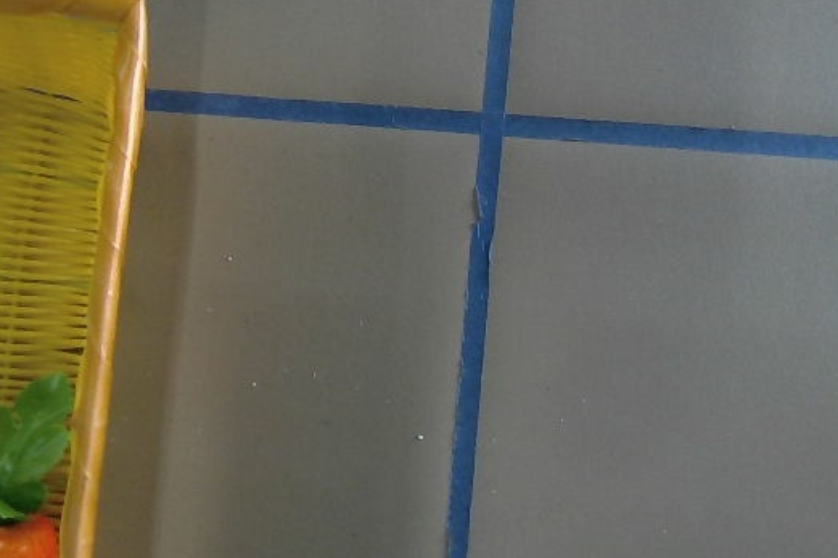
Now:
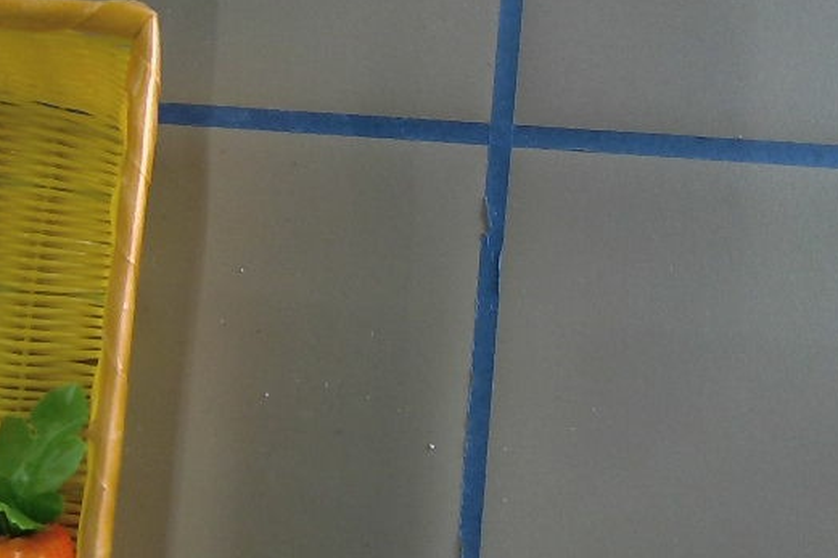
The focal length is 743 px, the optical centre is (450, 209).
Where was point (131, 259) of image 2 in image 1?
[116, 245]
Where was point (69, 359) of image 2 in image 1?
[55, 348]
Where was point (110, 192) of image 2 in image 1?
[96, 179]
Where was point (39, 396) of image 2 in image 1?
[23, 385]
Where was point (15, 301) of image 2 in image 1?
out of view
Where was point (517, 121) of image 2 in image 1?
[508, 110]
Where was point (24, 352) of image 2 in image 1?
[9, 341]
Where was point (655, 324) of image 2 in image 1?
[646, 315]
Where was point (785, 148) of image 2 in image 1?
[778, 139]
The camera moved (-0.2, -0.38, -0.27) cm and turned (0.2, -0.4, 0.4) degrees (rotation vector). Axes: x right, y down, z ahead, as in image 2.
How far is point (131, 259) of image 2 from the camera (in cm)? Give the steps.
Match in image 1: (116, 245)
Lens distortion: small
Corrected for the turn = (116, 245) rotated by (-0.2, 0.4, -0.4) degrees = (122, 250)
Parallax in x = 122 - 131 = -9 px, too small to triangulate
Depth ~ 27.7 cm
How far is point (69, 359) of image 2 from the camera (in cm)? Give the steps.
Match in image 1: (55, 348)
Lens distortion: small
Corrected for the turn = (55, 348) rotated by (-0.2, 0.4, -0.4) degrees = (62, 353)
Parallax in x = 62 - 69 = -7 px, too small to triangulate
Depth ~ 33.6 cm
